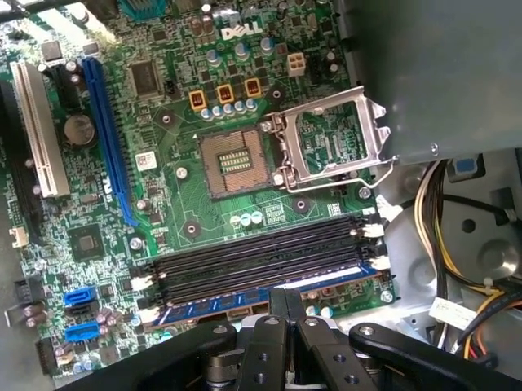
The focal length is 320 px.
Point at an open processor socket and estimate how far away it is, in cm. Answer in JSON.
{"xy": [236, 162], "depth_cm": 21.5}
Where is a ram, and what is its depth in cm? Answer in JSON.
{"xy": [244, 303], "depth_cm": 18.9}
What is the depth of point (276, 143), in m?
0.21
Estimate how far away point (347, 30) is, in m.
0.22
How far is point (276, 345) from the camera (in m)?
0.10
